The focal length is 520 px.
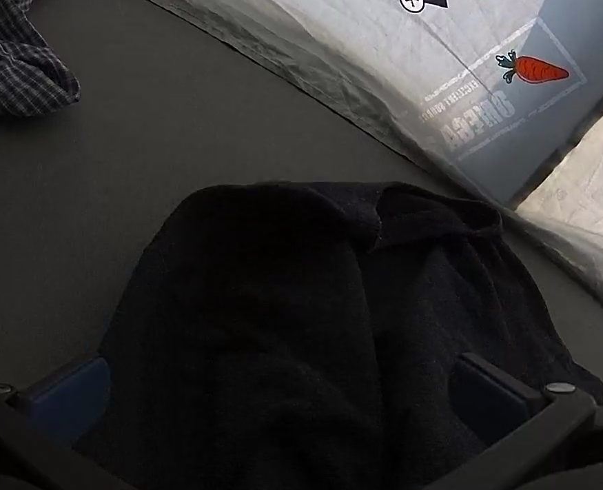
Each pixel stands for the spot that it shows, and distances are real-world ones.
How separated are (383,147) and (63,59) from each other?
0.353m

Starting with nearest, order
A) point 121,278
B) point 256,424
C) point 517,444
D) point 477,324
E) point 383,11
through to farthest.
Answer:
point 517,444, point 256,424, point 121,278, point 477,324, point 383,11

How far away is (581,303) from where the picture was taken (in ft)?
1.791

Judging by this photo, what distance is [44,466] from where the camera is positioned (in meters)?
0.068

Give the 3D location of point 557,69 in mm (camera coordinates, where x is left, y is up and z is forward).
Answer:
(-256, 172, 447)

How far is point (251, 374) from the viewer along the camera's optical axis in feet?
0.959

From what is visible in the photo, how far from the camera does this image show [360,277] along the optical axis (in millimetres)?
370

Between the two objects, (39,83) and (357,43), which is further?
(357,43)

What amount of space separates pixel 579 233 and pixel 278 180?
0.359 meters

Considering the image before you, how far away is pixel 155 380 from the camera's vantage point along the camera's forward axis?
28.5cm

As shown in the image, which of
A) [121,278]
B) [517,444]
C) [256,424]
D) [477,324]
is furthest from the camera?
[477,324]

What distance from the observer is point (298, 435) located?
270 millimetres

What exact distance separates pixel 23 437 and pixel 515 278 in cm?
50.0

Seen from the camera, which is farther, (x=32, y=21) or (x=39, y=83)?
(x=32, y=21)

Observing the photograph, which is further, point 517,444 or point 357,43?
point 357,43

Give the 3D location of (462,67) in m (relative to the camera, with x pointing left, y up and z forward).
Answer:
(-0.169, 0.185, 0.500)

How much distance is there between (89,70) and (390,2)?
12.34 inches

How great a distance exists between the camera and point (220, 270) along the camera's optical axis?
0.336 m

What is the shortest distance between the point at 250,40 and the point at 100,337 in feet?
1.316

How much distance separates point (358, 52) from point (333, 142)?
11.4 centimetres

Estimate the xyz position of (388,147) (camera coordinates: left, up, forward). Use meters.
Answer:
(-0.097, 0.108, 0.562)

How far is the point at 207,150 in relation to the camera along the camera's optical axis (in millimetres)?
450

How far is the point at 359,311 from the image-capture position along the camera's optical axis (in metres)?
0.340
